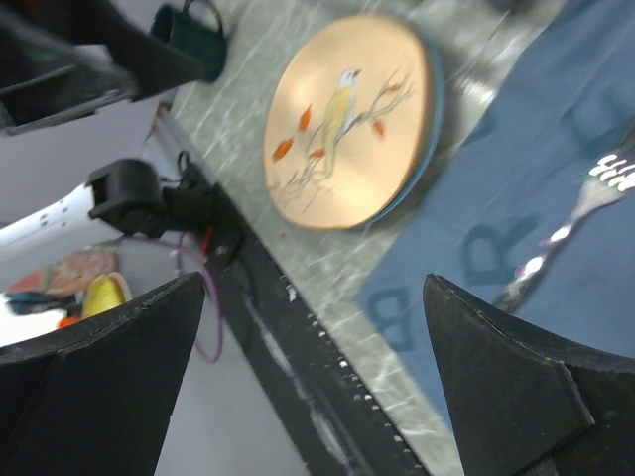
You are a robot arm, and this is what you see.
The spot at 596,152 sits 23.7 cm from the camera.
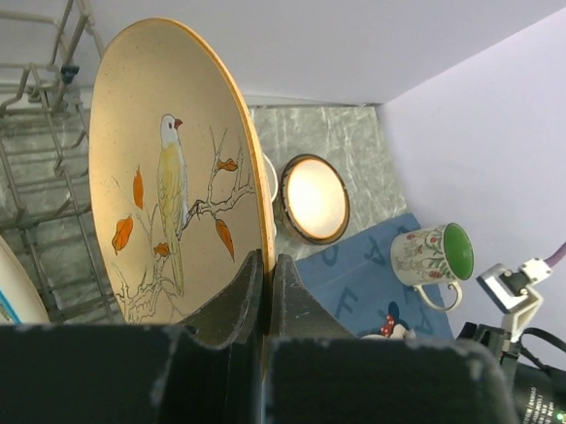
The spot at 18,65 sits 35.8 cm from the camera.
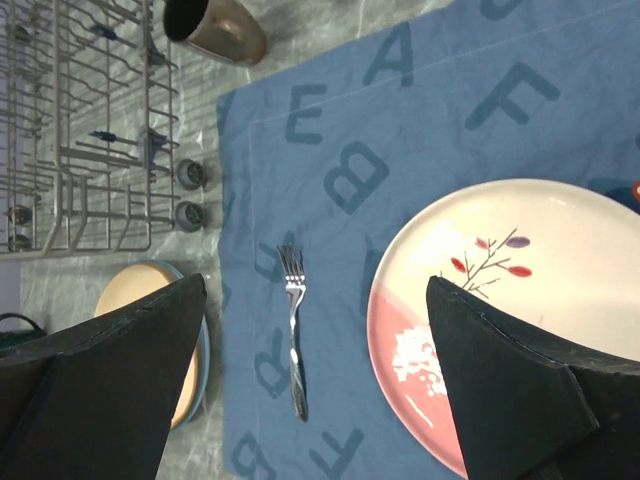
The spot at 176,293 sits 12.6 cm from the camera.
